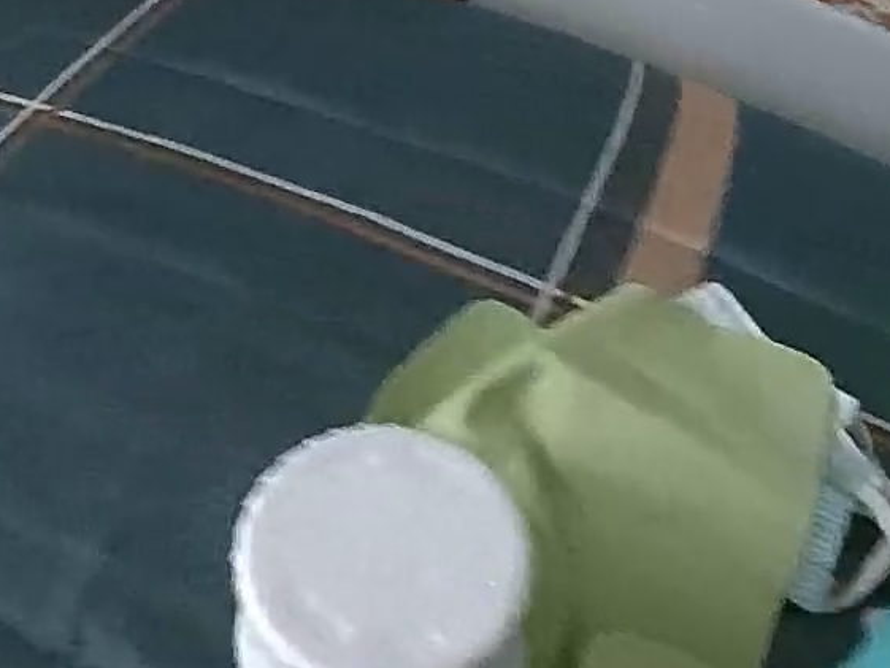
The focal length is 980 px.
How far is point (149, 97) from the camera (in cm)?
32.8
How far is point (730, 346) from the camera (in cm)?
29.6
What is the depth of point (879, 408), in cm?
32.8
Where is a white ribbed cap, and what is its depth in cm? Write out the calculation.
Location: (379, 600)
Edge pixels: (235, 609), (526, 621)
Apparent span = √((526 - 235)² + (621 - 609)²) = 291 px
Physical span ≈ 4.8 cm
Distance = focal length × physical span / apparent span = 980 × 4.8 / 291 = 16.2 cm
